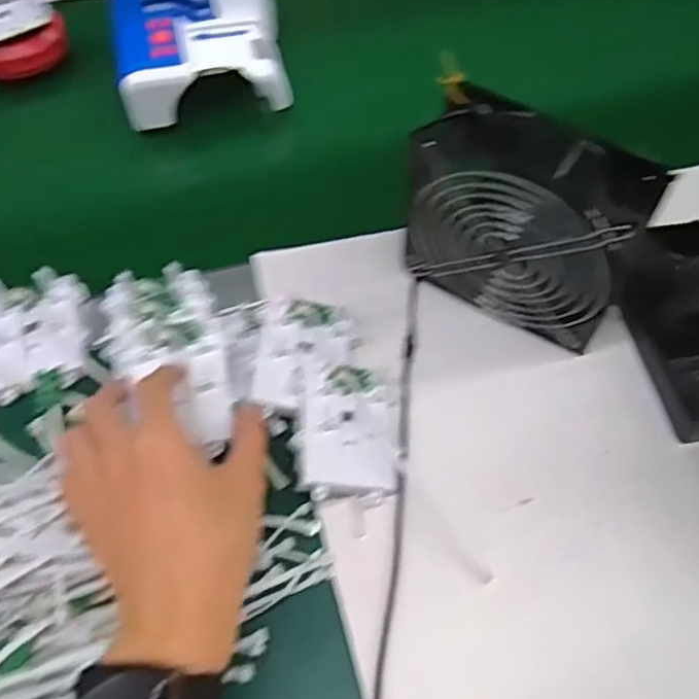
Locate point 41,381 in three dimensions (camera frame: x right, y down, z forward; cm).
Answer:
(-19.7, 2.0, 47.0)

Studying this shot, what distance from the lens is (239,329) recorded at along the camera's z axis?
1.586ft

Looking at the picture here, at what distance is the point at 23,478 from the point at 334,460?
0.183m

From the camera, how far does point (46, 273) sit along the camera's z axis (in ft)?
1.638

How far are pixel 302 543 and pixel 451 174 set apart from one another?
23.8 centimetres

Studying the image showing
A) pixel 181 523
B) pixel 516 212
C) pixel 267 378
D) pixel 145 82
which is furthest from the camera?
pixel 145 82

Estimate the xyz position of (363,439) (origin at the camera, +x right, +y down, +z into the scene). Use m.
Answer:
(0.010, 0.056, 0.441)

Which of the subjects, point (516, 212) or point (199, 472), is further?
point (516, 212)

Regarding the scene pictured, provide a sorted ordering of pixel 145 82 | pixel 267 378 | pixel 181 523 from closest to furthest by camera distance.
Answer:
pixel 181 523
pixel 267 378
pixel 145 82

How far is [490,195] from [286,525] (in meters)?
0.232

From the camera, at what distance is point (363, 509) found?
441 millimetres

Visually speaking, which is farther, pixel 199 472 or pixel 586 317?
pixel 586 317

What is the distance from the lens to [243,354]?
0.467m

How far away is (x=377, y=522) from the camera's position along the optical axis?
0.438m

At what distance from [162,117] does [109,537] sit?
37.3cm

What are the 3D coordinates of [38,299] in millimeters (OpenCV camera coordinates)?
(-211, -36, 497)

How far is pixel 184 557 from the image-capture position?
0.341m

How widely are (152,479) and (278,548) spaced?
0.096 meters

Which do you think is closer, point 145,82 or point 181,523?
point 181,523

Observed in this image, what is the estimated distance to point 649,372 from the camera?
47.5 cm

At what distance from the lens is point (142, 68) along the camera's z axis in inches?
22.48

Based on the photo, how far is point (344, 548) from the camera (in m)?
0.420
